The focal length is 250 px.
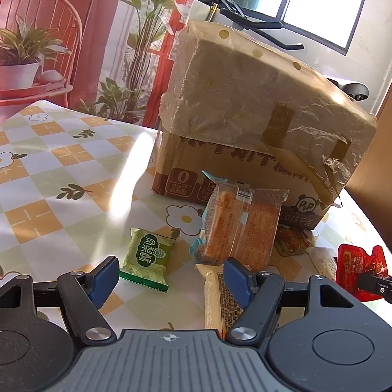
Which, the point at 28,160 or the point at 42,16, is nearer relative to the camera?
the point at 28,160

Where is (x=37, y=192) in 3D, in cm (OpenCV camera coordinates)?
(-19.7, -0.5, 26.3)

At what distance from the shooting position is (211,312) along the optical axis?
19.5cm

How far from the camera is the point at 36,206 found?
0.25 metres

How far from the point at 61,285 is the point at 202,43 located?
246 mm

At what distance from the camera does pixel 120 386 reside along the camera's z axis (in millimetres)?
39

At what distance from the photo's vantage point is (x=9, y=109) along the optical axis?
579 mm

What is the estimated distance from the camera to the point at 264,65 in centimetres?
23.3

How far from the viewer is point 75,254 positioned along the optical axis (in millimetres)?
222

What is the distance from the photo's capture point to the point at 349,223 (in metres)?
0.48

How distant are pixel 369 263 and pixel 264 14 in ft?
5.33

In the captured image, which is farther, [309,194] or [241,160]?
[309,194]

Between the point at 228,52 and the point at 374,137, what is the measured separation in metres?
0.63

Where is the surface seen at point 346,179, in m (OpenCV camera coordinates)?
(0.239, -0.027, 0.335)

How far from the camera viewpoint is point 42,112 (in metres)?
0.43

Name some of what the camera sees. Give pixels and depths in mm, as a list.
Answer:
- green serrated-edge sachet [147,259]: 229 mm

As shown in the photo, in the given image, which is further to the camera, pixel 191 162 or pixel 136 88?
pixel 136 88

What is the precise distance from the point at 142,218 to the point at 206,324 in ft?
0.50
